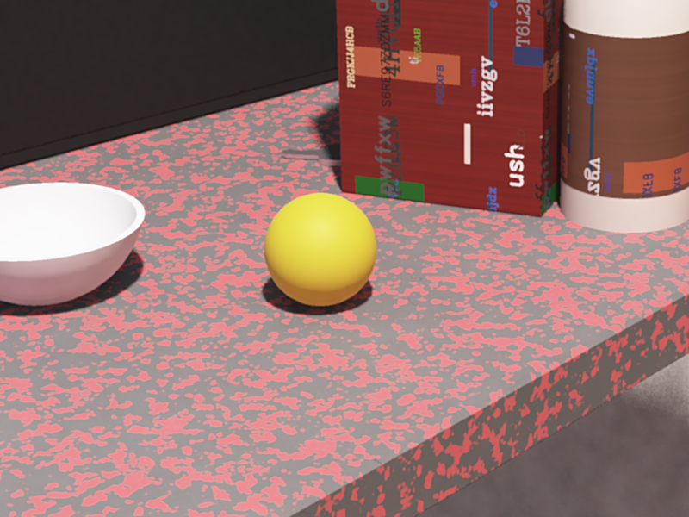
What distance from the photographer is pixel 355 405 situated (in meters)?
0.648

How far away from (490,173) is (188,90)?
19.0 centimetres

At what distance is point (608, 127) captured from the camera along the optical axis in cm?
77.1

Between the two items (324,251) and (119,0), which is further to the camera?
(119,0)

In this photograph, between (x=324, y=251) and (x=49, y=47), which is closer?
(x=324, y=251)

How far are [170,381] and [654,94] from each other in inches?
9.27

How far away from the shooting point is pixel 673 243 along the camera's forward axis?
0.774 metres

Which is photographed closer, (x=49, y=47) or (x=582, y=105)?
(x=582, y=105)

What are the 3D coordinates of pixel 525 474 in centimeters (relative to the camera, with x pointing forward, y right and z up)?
(161.2, 15.4, -18.3)

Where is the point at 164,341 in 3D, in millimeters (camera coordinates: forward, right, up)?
(700, -66, -31)

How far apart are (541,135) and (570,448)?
2.661ft

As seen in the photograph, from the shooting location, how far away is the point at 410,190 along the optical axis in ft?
2.704

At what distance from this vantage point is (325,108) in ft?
3.117

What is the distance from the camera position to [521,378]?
66.4 cm

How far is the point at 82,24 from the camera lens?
87.4cm

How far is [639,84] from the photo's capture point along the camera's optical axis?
2.498 ft

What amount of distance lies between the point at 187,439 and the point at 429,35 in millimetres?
241
